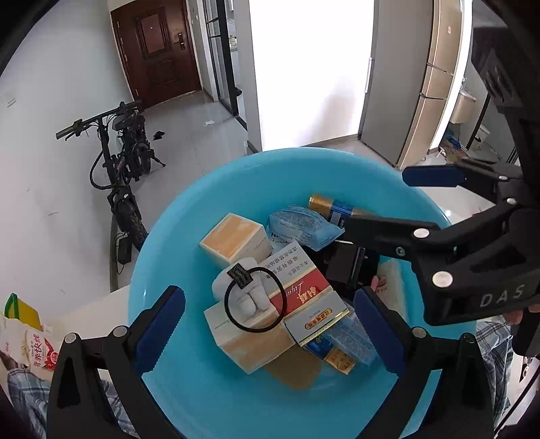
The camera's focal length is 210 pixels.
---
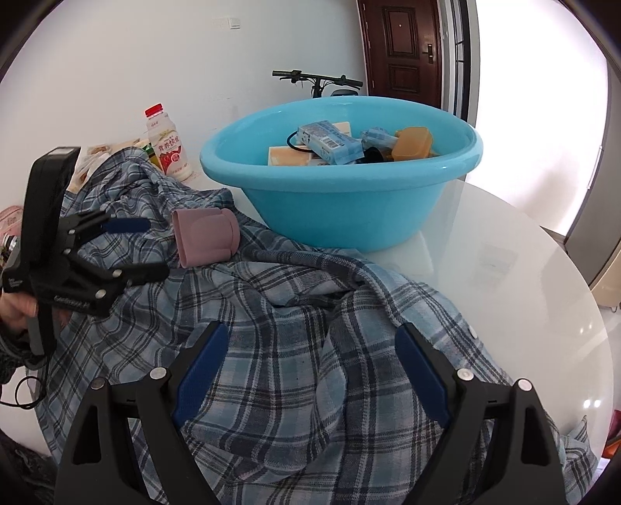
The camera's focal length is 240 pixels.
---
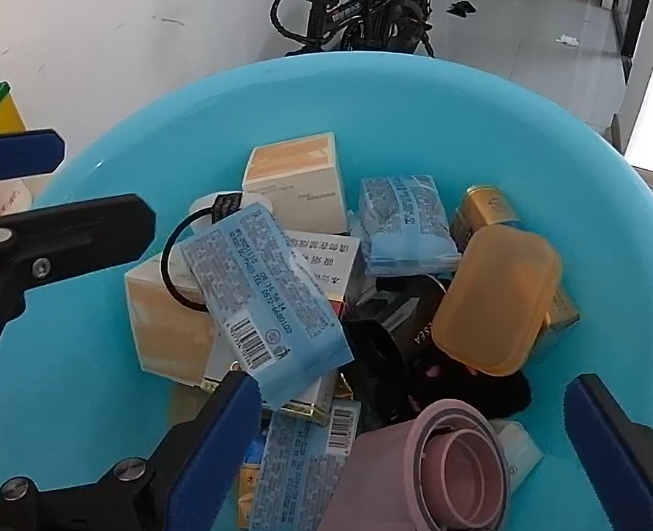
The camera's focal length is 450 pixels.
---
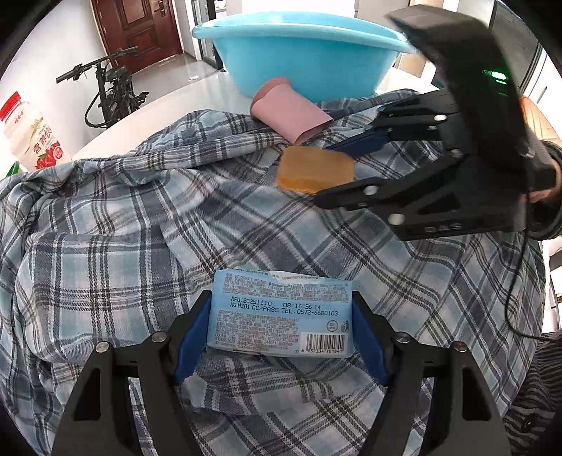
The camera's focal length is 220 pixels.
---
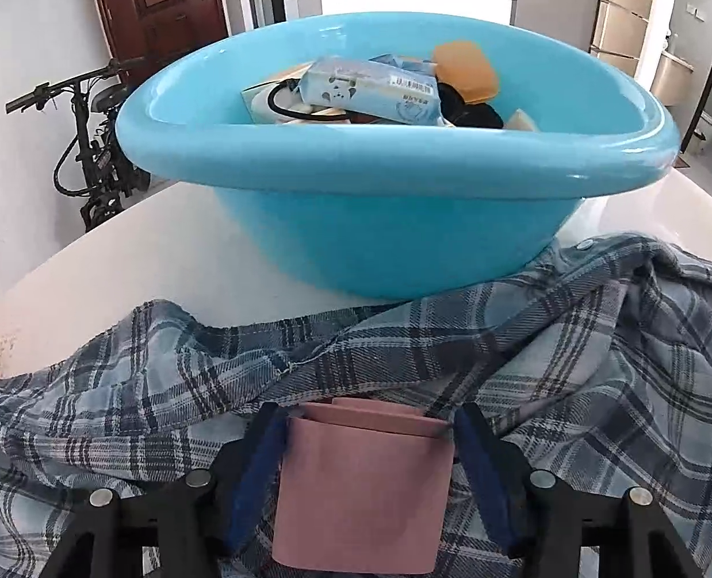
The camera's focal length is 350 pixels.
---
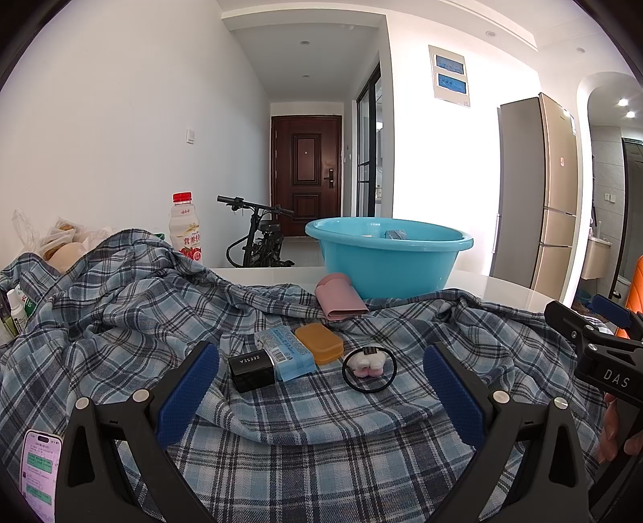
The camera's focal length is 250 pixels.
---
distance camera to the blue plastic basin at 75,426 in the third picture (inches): 7.3
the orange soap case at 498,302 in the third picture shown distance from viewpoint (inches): 6.6
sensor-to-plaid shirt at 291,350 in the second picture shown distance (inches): 6.8
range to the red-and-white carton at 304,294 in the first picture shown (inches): 7.1
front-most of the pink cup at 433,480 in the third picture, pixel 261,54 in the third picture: pink cup at 433,480 in the third picture
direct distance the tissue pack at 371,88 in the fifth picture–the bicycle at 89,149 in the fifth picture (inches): 44.7
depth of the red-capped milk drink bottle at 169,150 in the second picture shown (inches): 16.1
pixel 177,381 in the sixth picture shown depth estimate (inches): 2.7
